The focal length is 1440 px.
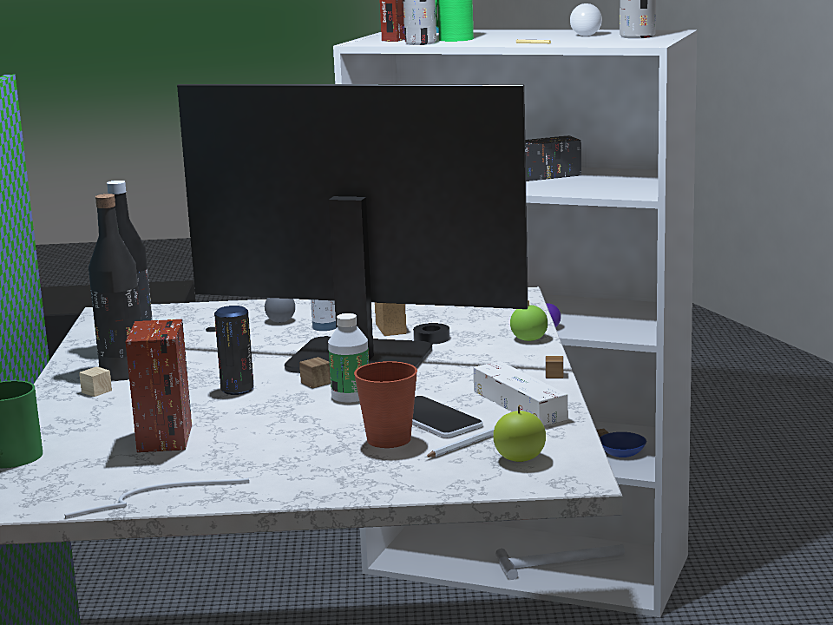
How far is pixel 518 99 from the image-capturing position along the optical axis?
2.213 m

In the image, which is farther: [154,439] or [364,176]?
[364,176]

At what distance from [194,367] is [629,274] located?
47.85 inches

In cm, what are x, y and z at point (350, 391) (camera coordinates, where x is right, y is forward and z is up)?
(-10.1, 222.0, -12.2)

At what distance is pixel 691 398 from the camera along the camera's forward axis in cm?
441.2

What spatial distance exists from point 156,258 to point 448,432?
174.46 inches

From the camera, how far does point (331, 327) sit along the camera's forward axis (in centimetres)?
258.0

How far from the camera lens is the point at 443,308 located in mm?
2684

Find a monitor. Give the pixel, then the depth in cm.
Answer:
(358,198), 232.0 cm

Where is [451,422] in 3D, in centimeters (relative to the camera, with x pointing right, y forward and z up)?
(5.1, 210.5, -16.0)

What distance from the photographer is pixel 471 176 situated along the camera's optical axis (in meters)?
2.269

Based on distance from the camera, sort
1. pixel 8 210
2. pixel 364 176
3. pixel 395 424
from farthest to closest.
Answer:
1. pixel 8 210
2. pixel 364 176
3. pixel 395 424

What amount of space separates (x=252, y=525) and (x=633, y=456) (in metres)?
1.498

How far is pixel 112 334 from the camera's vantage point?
7.679ft

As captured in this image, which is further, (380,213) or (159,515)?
(380,213)

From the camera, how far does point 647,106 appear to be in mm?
3136

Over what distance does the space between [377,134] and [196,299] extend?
348.3 centimetres

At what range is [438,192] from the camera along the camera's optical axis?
2.292 metres
